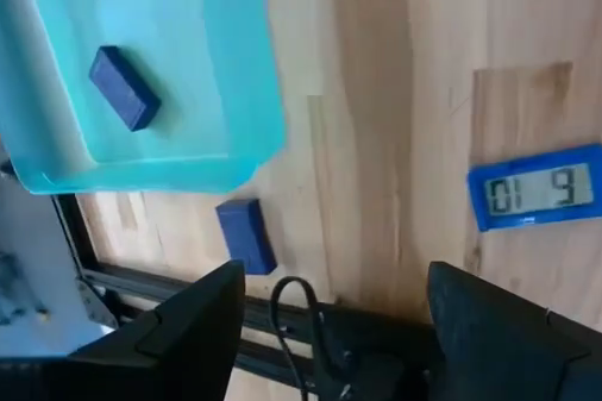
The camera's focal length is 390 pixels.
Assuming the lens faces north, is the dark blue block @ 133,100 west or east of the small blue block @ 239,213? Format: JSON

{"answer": "west"}

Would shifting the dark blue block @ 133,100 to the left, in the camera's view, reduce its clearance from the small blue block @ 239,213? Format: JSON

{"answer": "no"}

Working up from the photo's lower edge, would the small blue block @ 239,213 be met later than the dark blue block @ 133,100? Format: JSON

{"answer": "no"}

